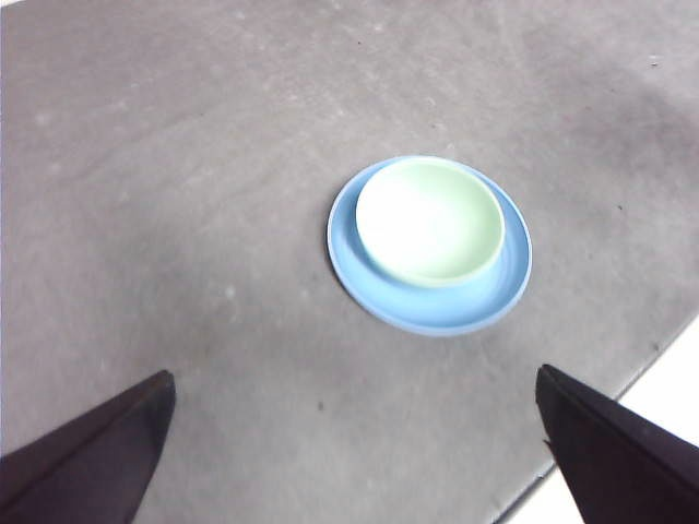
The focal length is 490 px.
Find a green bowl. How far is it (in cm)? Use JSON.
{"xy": [430, 223], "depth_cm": 51.3}
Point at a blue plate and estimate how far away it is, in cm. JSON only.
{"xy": [442, 311], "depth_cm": 46.3}
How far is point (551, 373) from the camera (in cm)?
11.4
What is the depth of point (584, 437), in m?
0.10
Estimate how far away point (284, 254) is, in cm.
48.5
